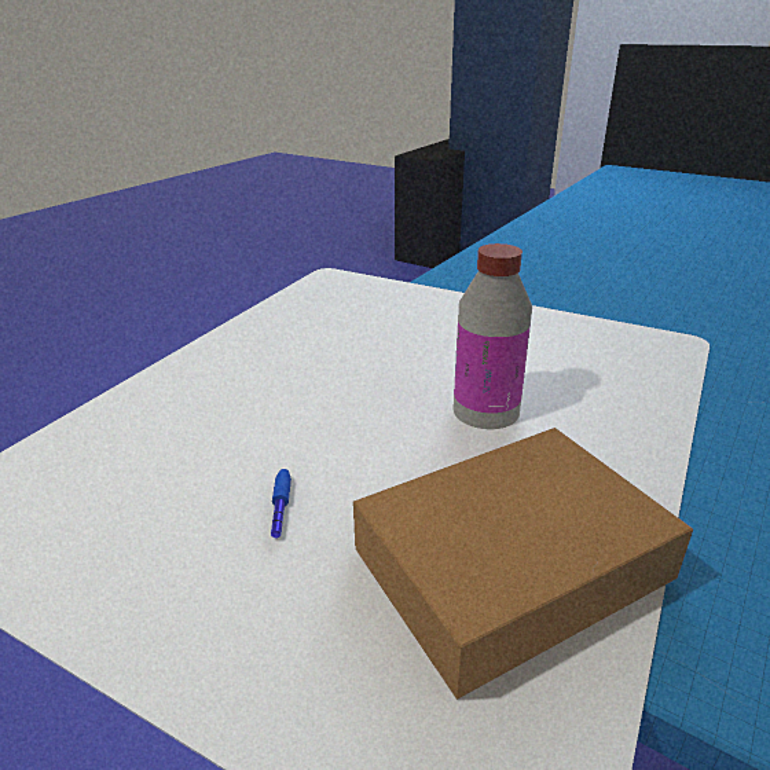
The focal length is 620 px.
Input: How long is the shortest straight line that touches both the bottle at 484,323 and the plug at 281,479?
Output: 14.1 centimetres
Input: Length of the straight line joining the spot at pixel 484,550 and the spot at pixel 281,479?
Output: 15.3 centimetres
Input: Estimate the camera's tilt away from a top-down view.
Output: 59 degrees
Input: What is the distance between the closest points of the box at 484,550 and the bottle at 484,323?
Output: 5.8 centimetres
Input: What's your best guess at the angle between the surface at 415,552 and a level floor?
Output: 0 degrees
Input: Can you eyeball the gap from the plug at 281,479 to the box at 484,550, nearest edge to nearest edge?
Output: 4.6 centimetres
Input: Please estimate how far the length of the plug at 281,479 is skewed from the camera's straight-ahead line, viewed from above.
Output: 3 degrees
